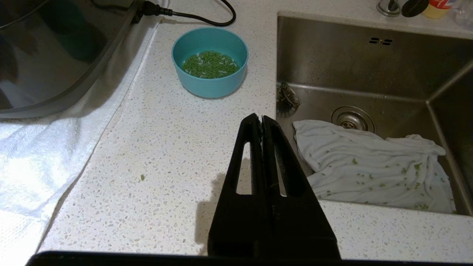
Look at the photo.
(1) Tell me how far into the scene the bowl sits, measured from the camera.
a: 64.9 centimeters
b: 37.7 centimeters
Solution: b
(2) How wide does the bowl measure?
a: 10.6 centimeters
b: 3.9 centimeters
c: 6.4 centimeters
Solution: a
